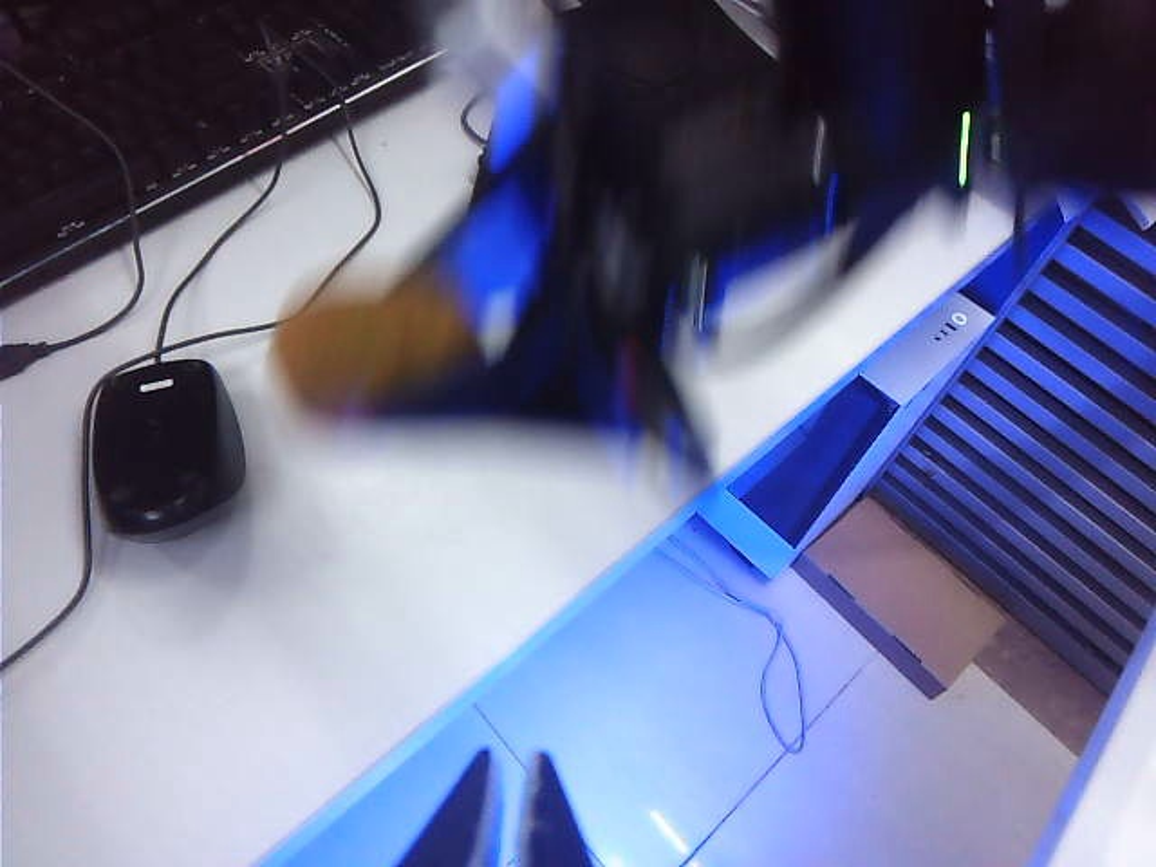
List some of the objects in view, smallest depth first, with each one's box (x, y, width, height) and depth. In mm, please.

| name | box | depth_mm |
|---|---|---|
| black computer mouse | [92, 359, 154, 179] | 356 |
| black keyboard | [0, 0, 437, 305] | 495 |
| cardboard box | [795, 499, 209, 198] | 1247 |
| thin cable | [657, 536, 150, 219] | 1248 |

